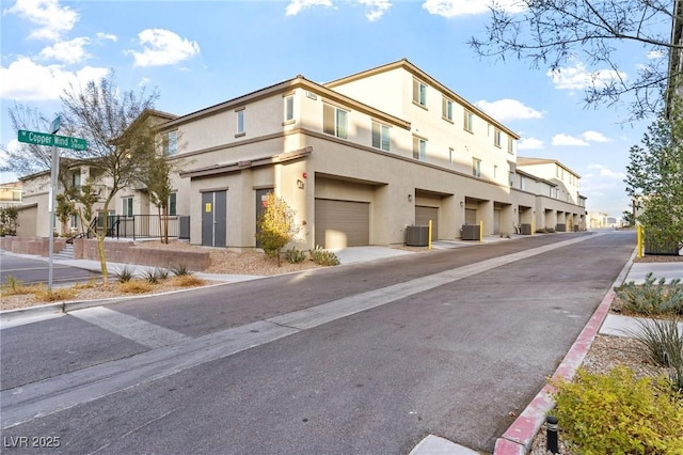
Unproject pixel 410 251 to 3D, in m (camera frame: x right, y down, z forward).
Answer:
(3.69, 1.29, 19.66)

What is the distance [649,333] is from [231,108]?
18823mm

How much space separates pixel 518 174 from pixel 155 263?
125ft

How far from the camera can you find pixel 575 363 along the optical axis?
4.47 m

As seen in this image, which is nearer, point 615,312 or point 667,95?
point 667,95

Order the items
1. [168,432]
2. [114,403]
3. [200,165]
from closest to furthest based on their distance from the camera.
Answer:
[168,432] < [114,403] < [200,165]

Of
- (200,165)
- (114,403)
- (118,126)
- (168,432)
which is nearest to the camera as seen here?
(168,432)

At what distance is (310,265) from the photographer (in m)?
14.4

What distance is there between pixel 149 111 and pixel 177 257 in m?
5.41

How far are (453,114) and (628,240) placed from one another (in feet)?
48.8

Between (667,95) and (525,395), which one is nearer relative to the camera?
(525,395)

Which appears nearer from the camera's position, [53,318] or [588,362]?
[588,362]

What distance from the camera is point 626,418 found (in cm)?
259

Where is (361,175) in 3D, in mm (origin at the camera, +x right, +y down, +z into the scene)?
(995, -2610, 18500)

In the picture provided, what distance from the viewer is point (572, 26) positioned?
13.8 ft

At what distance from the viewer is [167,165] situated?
17.3 meters

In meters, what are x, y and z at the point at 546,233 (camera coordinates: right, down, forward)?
(24.16, 0.69, 43.16)

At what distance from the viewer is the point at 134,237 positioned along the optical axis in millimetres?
20422

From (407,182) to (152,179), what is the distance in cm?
1355

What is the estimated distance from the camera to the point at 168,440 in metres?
3.12

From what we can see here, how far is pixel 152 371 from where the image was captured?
465 centimetres

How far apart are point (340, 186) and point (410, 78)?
9.03m

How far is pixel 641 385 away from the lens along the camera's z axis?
2.86m
